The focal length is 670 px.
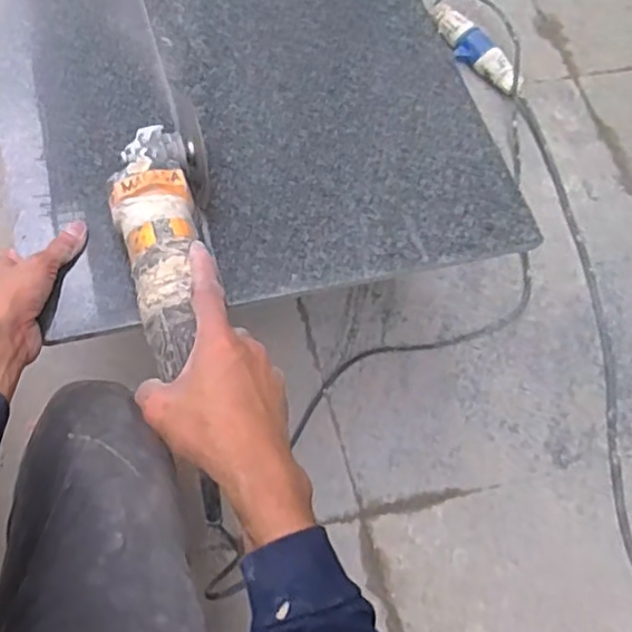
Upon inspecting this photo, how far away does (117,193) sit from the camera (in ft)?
1.747

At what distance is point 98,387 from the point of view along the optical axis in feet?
2.183

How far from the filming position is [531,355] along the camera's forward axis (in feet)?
3.598

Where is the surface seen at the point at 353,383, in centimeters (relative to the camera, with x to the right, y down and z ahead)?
(4.2, 8.8, 99.9)

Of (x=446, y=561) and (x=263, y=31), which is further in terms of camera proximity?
(x=446, y=561)

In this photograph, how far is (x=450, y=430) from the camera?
3.353ft

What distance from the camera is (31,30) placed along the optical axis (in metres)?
0.630

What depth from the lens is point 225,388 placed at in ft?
1.448

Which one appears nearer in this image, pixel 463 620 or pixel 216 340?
pixel 216 340

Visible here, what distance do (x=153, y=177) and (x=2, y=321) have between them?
16.8cm

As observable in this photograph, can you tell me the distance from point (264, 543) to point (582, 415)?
781 mm

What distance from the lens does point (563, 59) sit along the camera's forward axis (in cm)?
130.8

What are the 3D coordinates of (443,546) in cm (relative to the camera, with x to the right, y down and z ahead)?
(14.5, 28.2, 96.8)

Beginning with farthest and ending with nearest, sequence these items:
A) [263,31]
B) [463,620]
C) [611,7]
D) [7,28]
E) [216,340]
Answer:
1. [611,7]
2. [463,620]
3. [263,31]
4. [7,28]
5. [216,340]

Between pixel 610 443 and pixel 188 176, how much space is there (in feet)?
2.491

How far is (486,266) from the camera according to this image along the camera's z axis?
1.112m

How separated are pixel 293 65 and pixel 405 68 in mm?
125

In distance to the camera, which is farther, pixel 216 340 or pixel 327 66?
pixel 327 66

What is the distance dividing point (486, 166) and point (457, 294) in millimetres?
380

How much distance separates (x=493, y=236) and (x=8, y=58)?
52.2cm

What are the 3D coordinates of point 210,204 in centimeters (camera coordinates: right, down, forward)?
(-10.3, -10.7, 62.8)

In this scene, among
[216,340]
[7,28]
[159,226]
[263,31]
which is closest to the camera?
[216,340]

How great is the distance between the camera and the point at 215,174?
2.099ft
